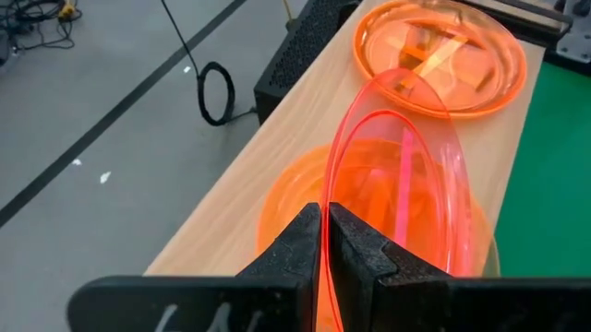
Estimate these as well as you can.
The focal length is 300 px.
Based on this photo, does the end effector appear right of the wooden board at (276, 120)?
Yes.

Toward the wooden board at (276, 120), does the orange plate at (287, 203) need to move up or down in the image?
Up.

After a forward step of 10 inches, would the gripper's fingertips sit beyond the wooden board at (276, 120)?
Yes.

